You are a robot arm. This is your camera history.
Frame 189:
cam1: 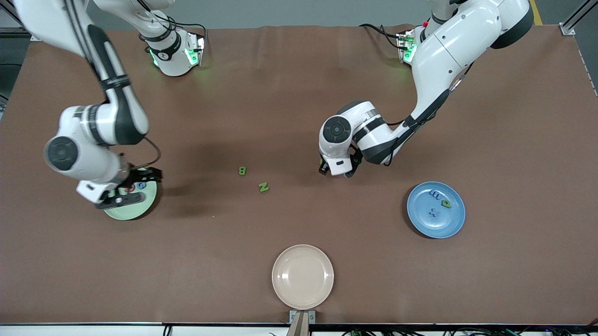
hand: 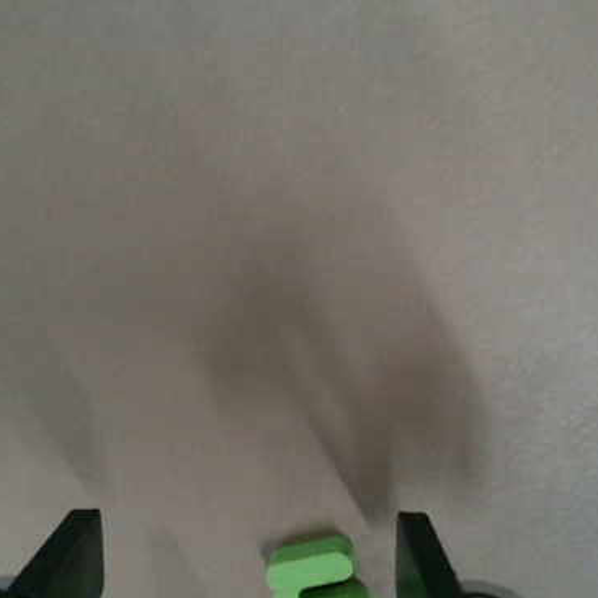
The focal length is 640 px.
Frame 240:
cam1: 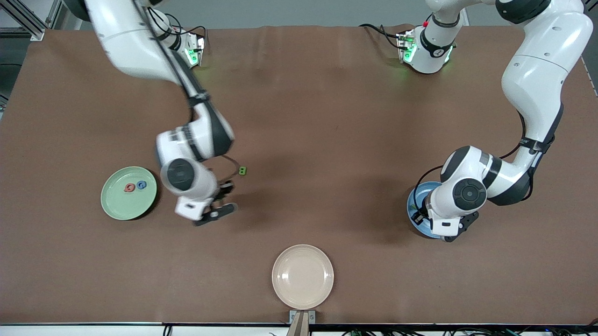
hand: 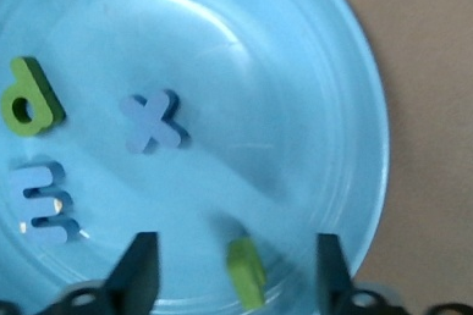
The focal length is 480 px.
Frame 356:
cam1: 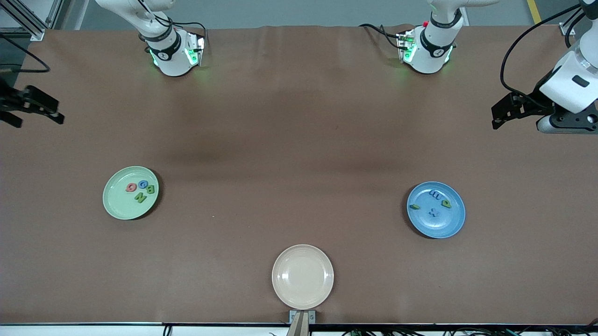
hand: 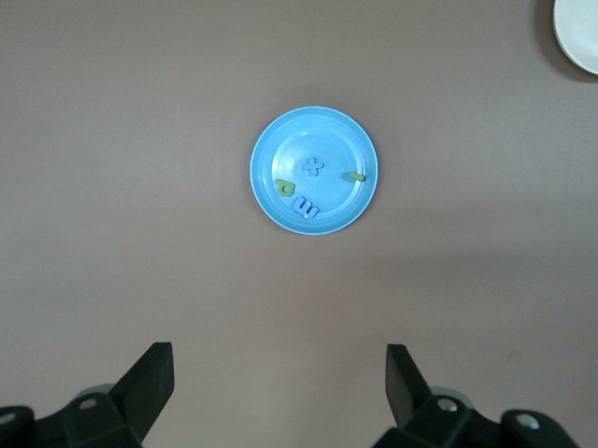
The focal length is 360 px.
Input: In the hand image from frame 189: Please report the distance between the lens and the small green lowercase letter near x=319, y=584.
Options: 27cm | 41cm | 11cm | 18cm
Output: 18cm
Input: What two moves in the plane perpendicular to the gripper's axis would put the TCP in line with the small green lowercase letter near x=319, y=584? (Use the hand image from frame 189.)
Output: Right by 2cm / down by 1cm.
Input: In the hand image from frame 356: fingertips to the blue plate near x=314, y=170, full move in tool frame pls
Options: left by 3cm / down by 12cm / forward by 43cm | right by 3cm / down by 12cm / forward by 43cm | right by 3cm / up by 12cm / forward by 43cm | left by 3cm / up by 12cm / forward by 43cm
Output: right by 3cm / up by 12cm / forward by 43cm
